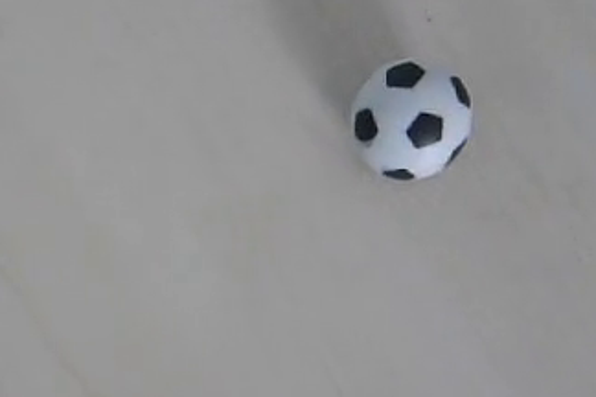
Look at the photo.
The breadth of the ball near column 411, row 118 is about four centimetres.
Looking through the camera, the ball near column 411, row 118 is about twenty-six centimetres away.
